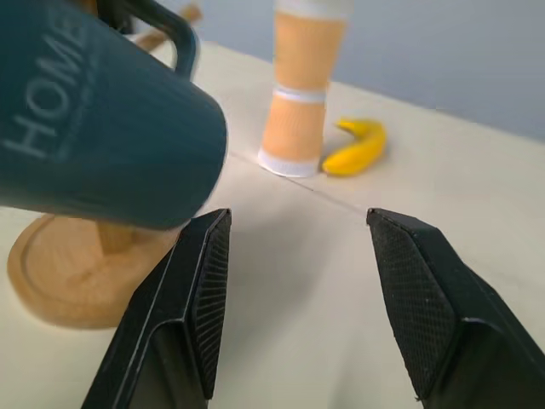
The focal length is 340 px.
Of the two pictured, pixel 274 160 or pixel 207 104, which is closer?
pixel 207 104

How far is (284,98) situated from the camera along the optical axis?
30.6 centimetres

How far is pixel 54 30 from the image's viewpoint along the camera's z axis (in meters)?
0.090

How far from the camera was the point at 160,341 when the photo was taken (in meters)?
0.056

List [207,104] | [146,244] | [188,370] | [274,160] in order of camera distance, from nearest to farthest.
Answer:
[188,370]
[207,104]
[146,244]
[274,160]

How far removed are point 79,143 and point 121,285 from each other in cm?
14.6

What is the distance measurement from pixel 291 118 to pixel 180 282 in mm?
272

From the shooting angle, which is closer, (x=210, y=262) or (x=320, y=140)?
(x=210, y=262)

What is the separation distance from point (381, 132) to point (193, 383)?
1.219 feet

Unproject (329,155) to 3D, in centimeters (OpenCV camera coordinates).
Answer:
(7.0, -5.6, 38.5)

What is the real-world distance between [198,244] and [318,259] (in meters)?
0.195

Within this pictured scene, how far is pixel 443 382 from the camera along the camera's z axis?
6.2cm

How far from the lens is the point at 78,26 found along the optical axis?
0.317 ft

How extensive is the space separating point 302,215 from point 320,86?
0.118 meters

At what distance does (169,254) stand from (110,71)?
67mm

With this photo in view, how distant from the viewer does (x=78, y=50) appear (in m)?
0.095

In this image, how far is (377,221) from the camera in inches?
3.70

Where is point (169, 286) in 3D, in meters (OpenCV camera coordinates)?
(-0.018, 0.015, 0.063)

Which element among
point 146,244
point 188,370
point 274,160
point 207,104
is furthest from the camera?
point 274,160

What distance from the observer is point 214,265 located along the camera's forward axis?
0.073 meters

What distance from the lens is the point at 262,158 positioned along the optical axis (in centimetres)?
35.6

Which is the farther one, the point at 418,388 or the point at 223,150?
the point at 223,150

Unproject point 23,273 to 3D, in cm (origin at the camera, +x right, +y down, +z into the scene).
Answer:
(-16.3, 4.6, 22.1)
